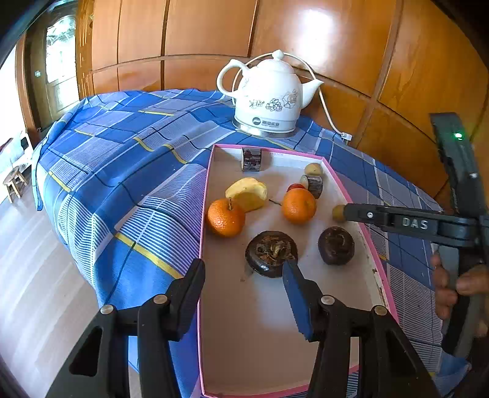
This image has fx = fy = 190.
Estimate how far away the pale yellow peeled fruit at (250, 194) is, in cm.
23.8
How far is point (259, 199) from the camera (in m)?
0.225
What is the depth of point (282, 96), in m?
0.315
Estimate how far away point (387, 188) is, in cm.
34.6
